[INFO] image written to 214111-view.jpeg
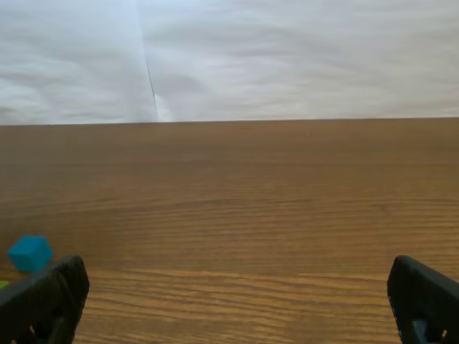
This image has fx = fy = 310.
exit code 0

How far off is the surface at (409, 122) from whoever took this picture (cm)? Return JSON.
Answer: {"result_cm": 58.2}
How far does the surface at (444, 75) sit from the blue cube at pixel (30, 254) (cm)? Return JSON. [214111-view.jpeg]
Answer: {"result_cm": 67.5}
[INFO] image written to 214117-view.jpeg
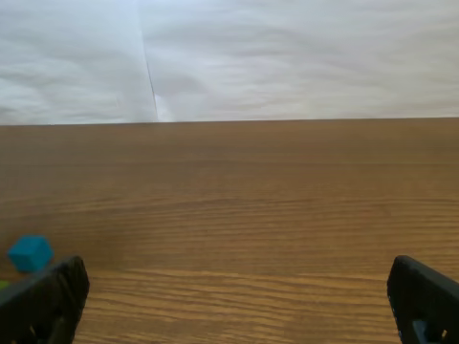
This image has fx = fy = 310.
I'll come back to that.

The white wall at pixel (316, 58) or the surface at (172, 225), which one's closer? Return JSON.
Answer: {"result": "surface at (172, 225)"}
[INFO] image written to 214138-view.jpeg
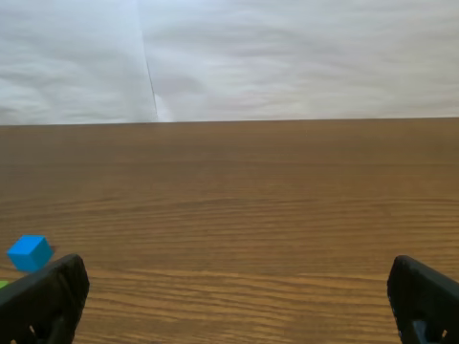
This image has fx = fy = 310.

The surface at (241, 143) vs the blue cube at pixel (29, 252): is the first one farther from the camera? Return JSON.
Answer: {"result": true}
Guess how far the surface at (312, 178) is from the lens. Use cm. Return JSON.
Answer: {"result_cm": 44.5}
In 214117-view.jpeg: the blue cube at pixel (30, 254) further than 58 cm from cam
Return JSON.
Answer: {"result": false}
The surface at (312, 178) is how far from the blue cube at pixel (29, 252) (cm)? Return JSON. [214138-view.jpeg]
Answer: {"result_cm": 35.5}
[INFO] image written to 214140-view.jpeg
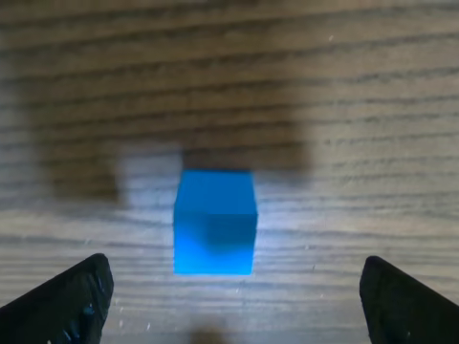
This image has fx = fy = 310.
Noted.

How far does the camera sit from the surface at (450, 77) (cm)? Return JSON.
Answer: {"result_cm": 11.1}
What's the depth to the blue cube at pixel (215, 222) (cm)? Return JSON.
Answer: {"result_cm": 9.8}
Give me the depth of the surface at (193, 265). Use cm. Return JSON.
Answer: {"result_cm": 10.4}
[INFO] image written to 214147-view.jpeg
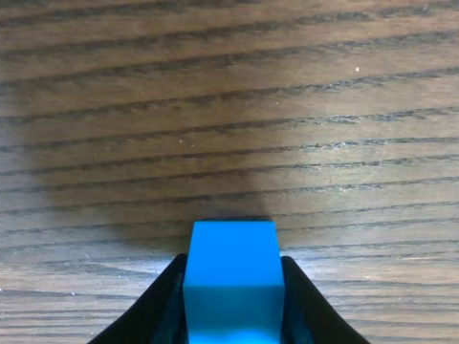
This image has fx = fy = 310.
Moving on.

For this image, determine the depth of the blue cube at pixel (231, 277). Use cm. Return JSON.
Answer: {"result_cm": 7.9}
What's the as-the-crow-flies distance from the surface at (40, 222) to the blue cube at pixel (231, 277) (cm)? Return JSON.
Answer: {"result_cm": 6.5}
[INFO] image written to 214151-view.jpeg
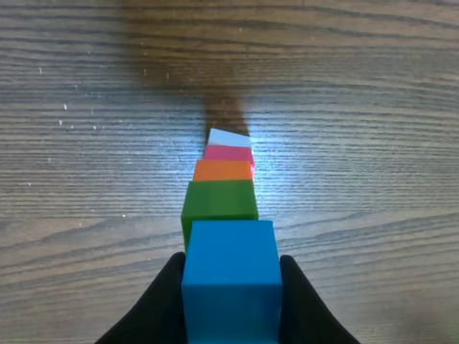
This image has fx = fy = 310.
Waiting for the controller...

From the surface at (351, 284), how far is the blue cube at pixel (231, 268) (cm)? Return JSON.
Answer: {"result_cm": 20.8}
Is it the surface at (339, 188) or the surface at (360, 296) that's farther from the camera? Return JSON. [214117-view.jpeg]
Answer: {"result": "surface at (339, 188)"}
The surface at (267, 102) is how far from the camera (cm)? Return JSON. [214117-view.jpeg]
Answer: {"result_cm": 61.1}
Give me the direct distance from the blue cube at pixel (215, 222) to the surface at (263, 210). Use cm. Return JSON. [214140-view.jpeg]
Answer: {"result_cm": 3.4}
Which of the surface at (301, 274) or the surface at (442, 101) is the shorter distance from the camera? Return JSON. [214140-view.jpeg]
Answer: {"result": "surface at (442, 101)"}
